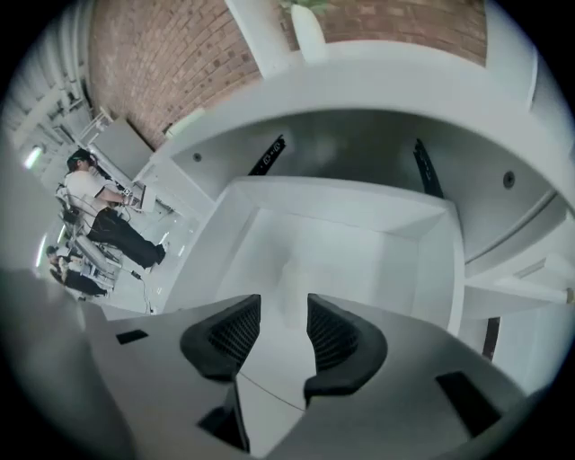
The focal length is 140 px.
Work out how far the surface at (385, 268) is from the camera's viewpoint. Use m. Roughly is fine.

0.14 m

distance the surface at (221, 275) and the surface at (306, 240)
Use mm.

169 mm

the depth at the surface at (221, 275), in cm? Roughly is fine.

23 cm

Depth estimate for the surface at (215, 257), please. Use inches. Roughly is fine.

9 in

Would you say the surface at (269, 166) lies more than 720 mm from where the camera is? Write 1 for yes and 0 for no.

0

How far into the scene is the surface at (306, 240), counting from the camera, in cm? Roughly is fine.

20 cm

